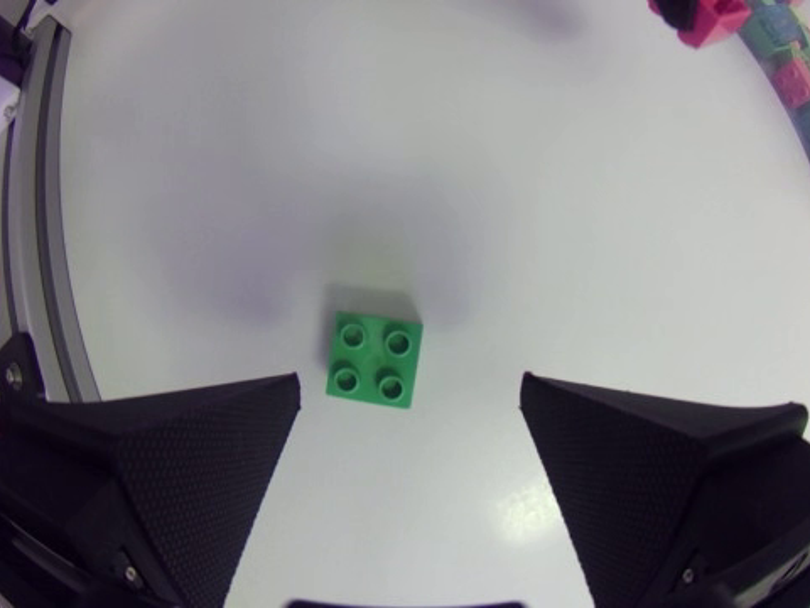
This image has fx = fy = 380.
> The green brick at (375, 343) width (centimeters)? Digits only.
3.1
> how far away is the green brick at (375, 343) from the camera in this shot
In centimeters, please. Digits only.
13.4
